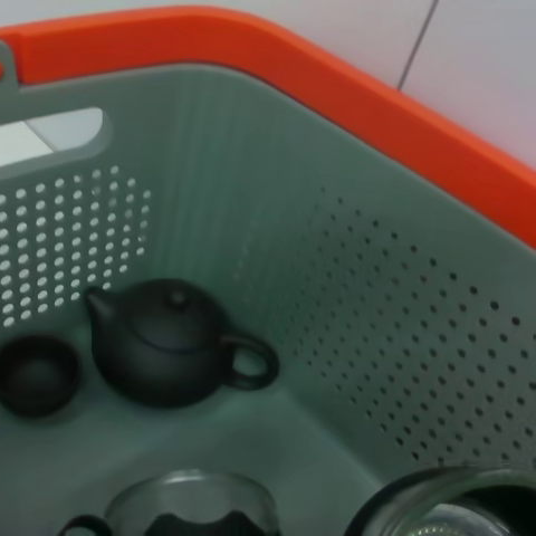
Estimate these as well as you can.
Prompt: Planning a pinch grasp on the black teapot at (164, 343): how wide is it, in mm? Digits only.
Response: 86

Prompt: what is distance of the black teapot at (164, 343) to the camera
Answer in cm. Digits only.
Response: 35.9

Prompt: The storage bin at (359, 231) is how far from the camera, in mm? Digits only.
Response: 318

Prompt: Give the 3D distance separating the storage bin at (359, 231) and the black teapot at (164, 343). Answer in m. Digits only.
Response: 0.116

